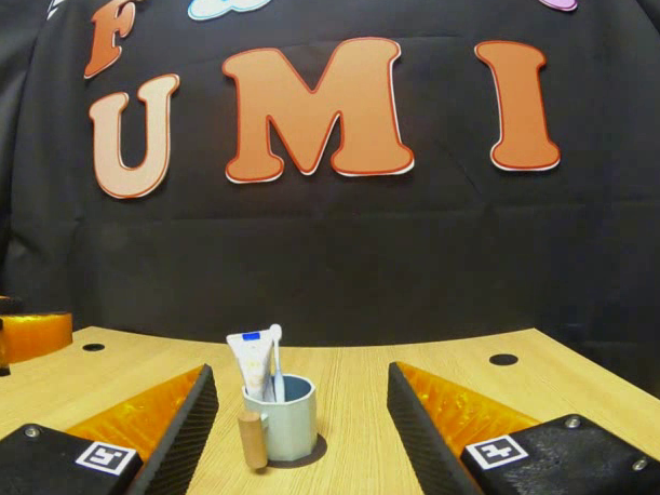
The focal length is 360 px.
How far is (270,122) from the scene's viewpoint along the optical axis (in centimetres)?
65.7

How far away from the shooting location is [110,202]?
752 mm

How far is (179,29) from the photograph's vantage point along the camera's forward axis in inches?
25.65

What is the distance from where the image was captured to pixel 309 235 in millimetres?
690

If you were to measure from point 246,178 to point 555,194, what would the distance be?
0.654 m

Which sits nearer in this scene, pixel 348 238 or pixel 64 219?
pixel 348 238

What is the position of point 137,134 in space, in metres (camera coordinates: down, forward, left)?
(-0.312, 0.714, 0.471)

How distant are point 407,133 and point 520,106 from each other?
26.3 cm

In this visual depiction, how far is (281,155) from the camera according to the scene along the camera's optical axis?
668 millimetres

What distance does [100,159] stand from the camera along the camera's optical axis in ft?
2.433

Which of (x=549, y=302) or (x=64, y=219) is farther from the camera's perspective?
(x=64, y=219)

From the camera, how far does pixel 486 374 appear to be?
0.487m

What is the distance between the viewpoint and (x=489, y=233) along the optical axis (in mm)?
641

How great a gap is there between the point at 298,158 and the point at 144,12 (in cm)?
71.4

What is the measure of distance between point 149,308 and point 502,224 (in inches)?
32.93

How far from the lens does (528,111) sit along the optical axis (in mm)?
582

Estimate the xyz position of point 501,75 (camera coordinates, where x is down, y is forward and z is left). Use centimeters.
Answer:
(-39.7, 57.6, -37.5)

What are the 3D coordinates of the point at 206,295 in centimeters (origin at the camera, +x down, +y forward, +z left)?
(12.7, 74.1, 27.6)

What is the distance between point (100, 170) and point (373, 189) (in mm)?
700

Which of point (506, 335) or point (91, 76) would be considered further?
point (91, 76)

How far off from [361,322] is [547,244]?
0.437 m
